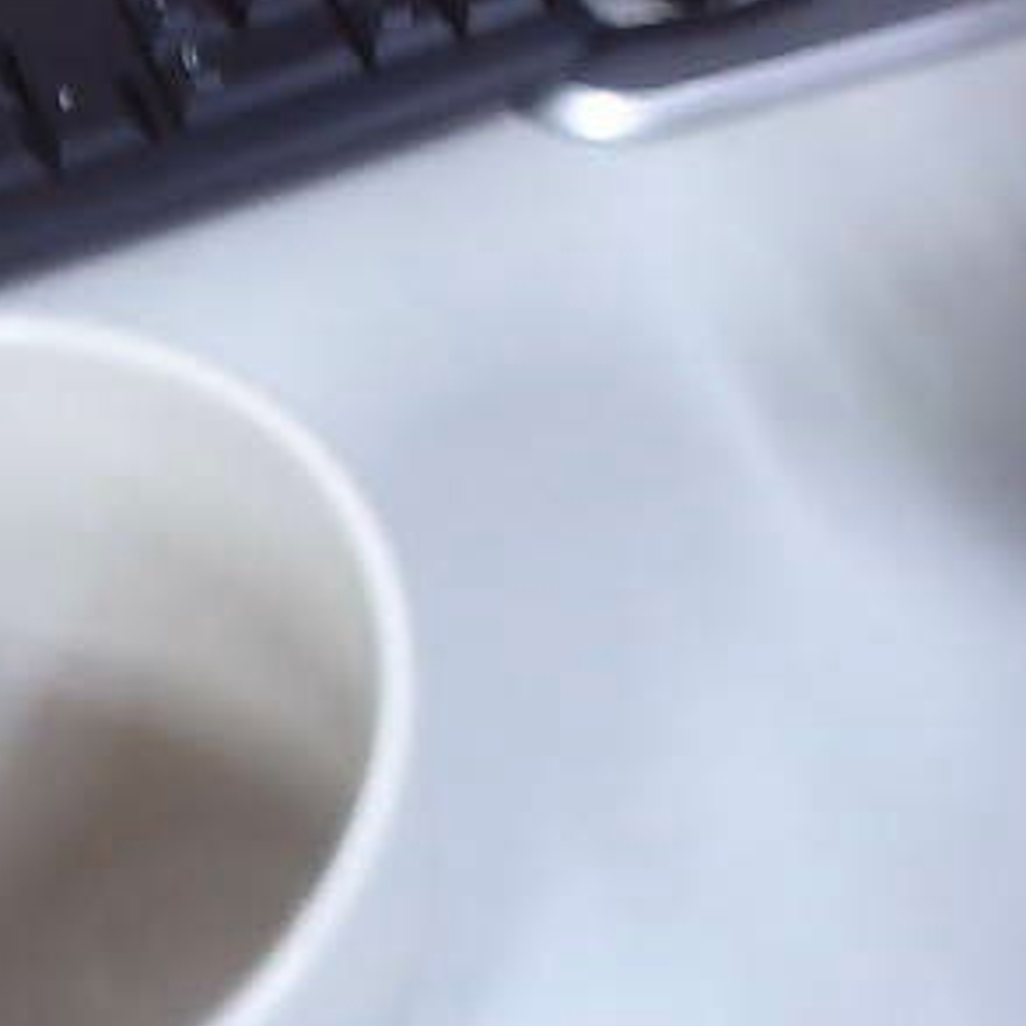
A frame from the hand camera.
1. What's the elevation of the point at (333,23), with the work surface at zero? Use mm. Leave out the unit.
24
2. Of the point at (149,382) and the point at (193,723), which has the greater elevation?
point at (149,382)
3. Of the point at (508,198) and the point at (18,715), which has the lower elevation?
point at (508,198)
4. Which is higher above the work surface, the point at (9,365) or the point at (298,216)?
point at (9,365)
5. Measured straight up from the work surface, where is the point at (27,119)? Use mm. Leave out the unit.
23
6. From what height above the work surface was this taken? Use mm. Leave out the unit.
239
